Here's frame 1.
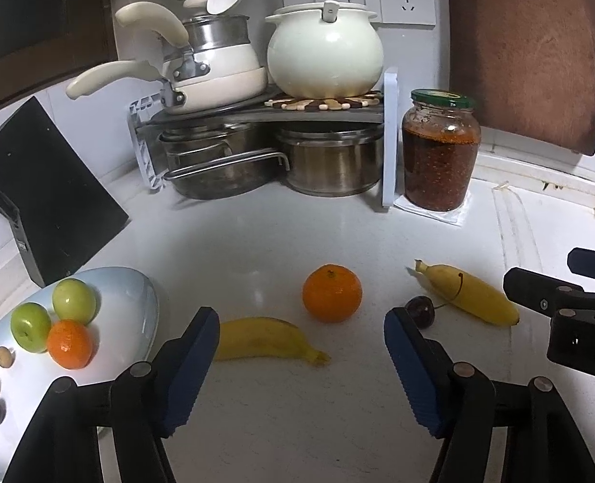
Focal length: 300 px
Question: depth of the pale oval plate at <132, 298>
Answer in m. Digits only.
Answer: 0.255

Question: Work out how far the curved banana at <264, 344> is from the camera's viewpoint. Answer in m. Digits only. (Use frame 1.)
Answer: 0.202

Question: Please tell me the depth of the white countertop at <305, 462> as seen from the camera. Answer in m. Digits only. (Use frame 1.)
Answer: 0.144

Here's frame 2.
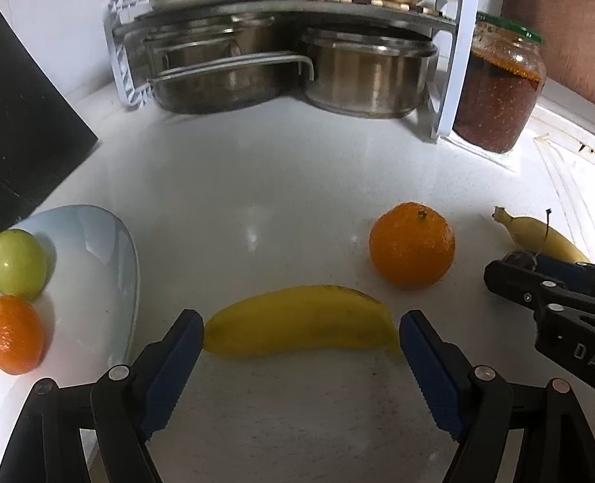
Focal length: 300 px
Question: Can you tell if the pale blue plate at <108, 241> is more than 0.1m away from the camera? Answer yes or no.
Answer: yes

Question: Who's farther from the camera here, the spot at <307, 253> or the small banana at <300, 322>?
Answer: spot at <307, 253>

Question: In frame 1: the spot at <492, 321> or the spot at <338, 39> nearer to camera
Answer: spot at <492, 321>

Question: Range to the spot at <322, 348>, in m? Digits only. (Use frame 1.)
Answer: 0.216

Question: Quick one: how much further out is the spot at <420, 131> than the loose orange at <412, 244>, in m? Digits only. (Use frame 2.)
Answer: 0.147

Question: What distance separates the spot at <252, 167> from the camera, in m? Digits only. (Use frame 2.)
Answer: 0.235

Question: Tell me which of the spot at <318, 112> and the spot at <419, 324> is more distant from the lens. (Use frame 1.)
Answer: spot at <318, 112>

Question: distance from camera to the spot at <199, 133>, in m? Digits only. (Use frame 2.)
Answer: 0.280

